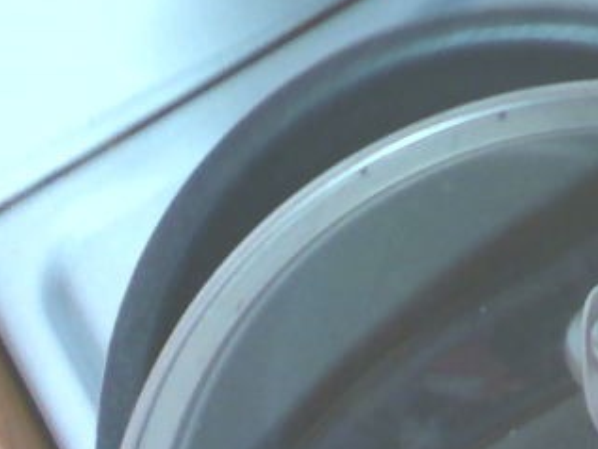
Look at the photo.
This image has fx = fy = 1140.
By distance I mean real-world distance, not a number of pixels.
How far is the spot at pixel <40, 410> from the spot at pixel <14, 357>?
1.8cm.
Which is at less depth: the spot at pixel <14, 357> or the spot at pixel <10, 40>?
The spot at pixel <10, 40>.
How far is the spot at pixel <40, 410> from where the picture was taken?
34.2cm.
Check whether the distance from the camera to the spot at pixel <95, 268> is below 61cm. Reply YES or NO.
YES.
